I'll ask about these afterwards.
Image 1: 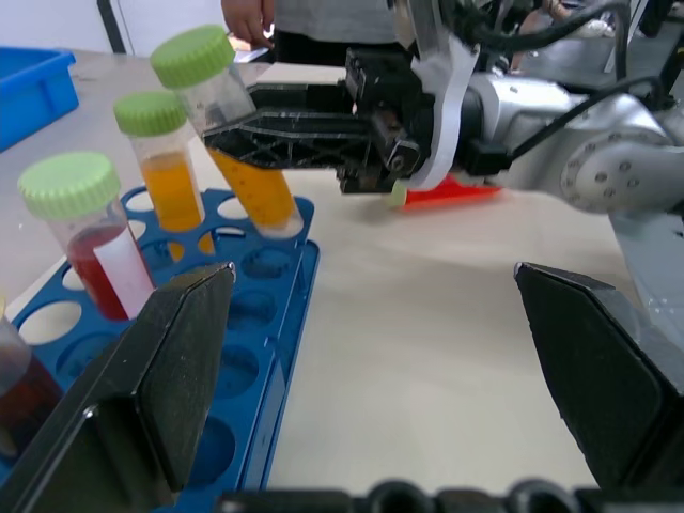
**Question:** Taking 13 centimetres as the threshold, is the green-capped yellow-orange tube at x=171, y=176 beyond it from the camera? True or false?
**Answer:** true

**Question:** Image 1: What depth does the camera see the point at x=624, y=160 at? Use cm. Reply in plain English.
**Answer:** From where the picture was taken, the point at x=624, y=160 is about 21.8 centimetres away.

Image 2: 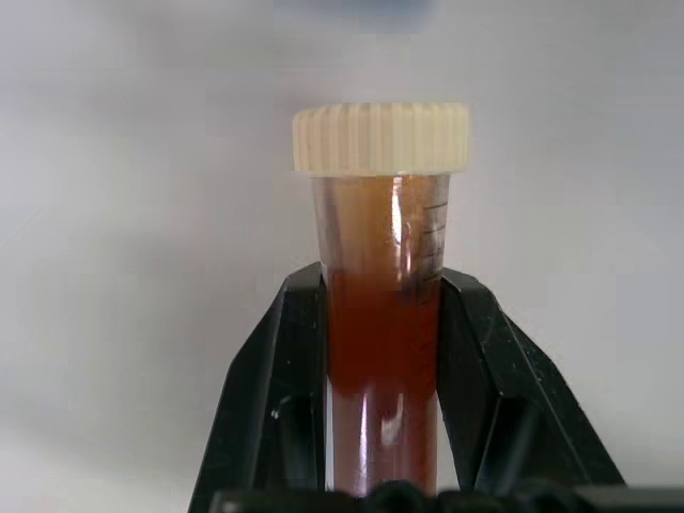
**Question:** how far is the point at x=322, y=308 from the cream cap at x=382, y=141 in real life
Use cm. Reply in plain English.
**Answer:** A string stretched from the cream cap at x=382, y=141 to the point at x=322, y=308 would measure 3.2 centimetres.

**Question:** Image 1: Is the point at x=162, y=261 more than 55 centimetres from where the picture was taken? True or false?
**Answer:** false

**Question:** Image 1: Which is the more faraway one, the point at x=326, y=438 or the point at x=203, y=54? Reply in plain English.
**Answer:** For the point at x=326, y=438 versus the point at x=203, y=54, the deeper object is the point at x=326, y=438.

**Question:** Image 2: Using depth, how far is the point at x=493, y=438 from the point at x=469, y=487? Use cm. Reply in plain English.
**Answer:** Between the point at x=493, y=438 and the point at x=469, y=487, the distance is 1.2 centimetres.

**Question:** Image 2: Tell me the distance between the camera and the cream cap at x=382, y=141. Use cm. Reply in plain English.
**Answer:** The cream cap at x=382, y=141 is at a depth of 6.9 centimetres.

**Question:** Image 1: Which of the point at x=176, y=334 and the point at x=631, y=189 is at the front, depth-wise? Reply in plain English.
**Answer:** In the depth comparison of the point at x=176, y=334 and the point at x=631, y=189, the closer one is the point at x=176, y=334.

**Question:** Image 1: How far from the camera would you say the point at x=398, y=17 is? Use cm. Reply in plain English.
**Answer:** The distance from the camera to the point at x=398, y=17 is 20.1 centimetres.

